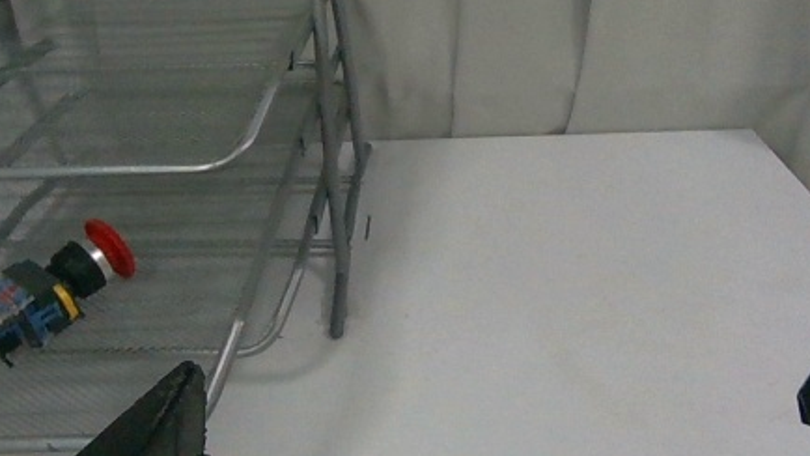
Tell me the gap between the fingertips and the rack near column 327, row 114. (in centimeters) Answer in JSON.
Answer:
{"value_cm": 41.1}
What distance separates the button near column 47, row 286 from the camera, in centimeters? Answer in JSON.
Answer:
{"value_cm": 39.9}
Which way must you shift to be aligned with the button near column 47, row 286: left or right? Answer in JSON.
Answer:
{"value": "left"}
